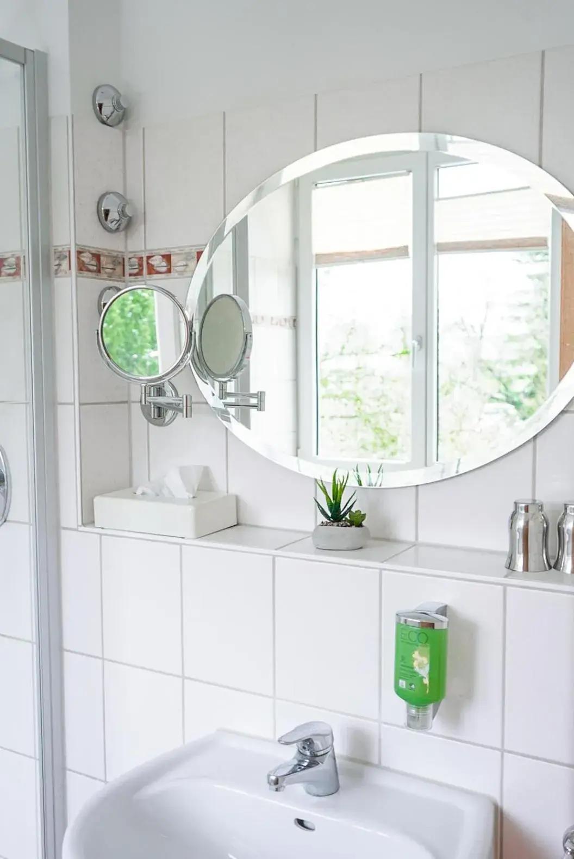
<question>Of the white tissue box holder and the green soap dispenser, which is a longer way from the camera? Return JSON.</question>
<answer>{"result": "white tissue box holder"}</answer>
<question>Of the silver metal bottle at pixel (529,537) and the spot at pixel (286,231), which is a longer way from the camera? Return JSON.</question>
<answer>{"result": "spot at pixel (286,231)"}</answer>
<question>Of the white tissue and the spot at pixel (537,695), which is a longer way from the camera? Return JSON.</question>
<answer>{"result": "white tissue"}</answer>
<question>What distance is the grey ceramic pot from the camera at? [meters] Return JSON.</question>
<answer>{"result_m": 1.88}</answer>
